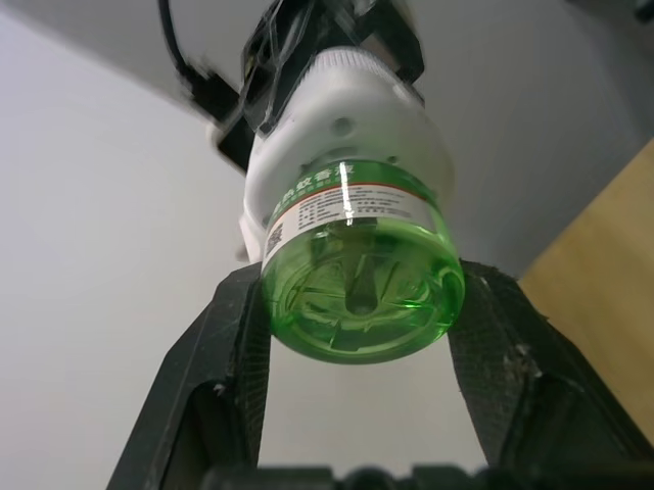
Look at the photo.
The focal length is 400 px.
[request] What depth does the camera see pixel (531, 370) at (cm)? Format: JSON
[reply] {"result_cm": 6.1}
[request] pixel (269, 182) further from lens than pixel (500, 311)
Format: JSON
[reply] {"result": true}
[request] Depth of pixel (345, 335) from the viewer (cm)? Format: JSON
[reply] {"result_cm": 8.8}
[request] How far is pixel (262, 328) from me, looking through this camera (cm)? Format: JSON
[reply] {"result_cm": 8.2}
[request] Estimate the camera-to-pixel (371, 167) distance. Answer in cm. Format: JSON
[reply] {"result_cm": 8.8}
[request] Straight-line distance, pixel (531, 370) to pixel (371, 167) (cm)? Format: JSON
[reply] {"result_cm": 5.0}
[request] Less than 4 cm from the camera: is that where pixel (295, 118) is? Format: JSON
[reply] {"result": false}
